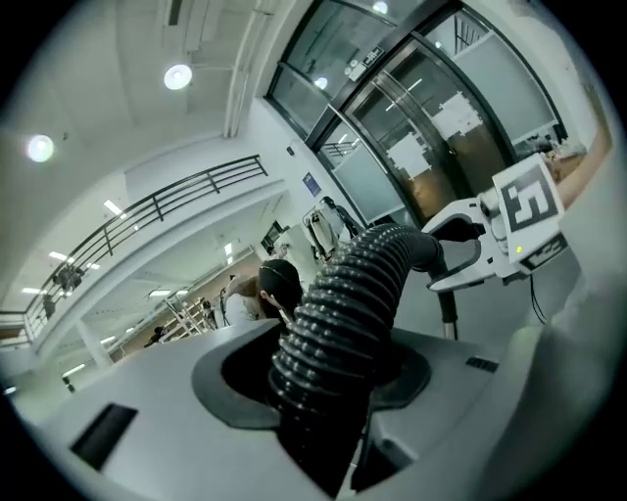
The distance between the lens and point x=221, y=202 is 260 cm.
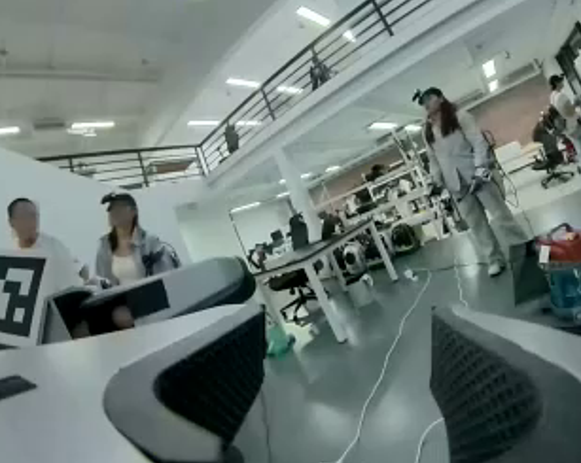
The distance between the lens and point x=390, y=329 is 209 cm.
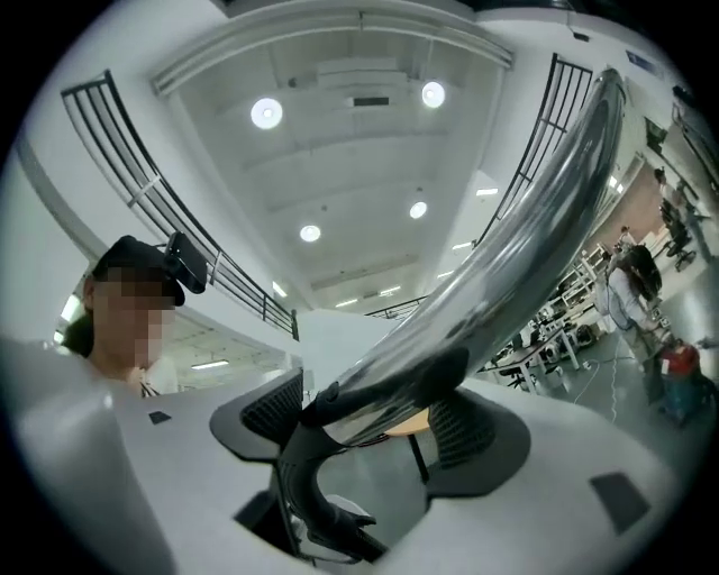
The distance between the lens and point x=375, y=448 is 251 cm.
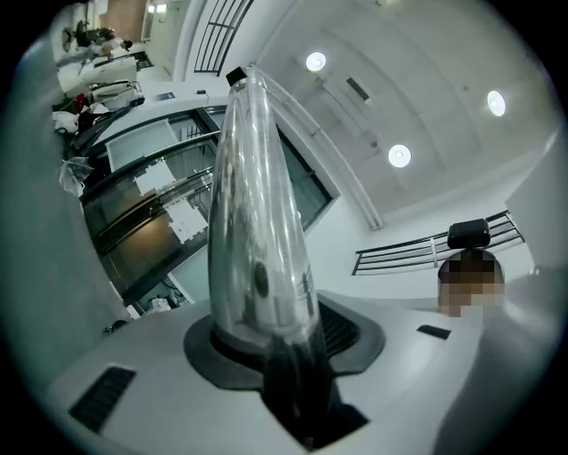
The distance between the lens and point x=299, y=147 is 340 cm.
